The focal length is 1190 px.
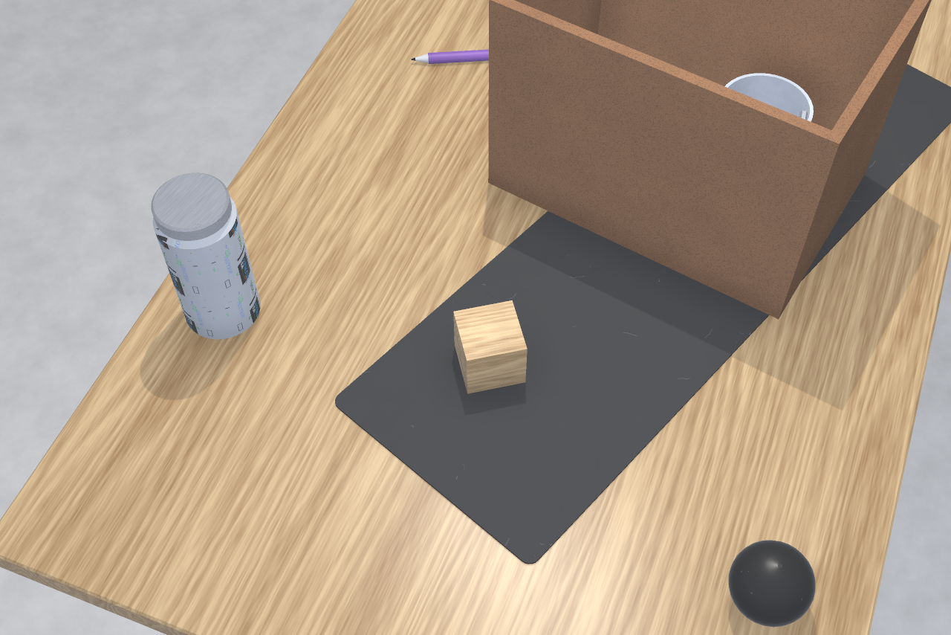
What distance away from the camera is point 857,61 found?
104.3 cm

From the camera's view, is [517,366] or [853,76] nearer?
[517,366]

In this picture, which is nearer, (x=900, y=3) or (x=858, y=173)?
(x=900, y=3)

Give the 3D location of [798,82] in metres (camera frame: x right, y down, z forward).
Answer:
(0.296, -0.215, 1.096)

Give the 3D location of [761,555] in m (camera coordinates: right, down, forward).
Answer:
(0.205, 0.171, 0.858)

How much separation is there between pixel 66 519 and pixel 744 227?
595 millimetres

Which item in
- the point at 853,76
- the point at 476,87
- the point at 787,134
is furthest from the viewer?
the point at 476,87

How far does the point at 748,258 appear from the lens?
3.319 feet

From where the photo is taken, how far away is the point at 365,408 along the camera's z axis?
99.7 centimetres

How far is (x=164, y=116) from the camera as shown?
2.194 meters

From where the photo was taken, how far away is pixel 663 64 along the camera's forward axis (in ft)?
3.009

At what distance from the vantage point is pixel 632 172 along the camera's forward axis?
3.332ft

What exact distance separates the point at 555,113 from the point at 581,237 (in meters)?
0.135

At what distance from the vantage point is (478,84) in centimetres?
122.2

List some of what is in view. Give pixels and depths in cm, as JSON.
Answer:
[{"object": "block", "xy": [489, 346], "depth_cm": 97.1}, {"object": "jar", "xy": [206, 255], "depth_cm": 94.1}]

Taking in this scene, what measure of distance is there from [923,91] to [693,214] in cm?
36.3

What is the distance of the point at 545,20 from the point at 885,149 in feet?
1.352

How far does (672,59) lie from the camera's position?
116.1 centimetres
